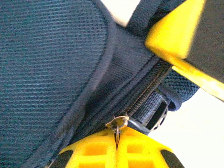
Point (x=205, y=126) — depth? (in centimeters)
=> About 20.5cm
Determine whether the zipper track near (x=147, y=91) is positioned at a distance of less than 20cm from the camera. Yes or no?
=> Yes
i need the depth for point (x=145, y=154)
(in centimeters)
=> About 6.0cm
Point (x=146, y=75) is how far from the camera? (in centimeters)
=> About 8.8cm
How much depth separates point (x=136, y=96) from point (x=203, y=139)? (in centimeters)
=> About 11.7cm
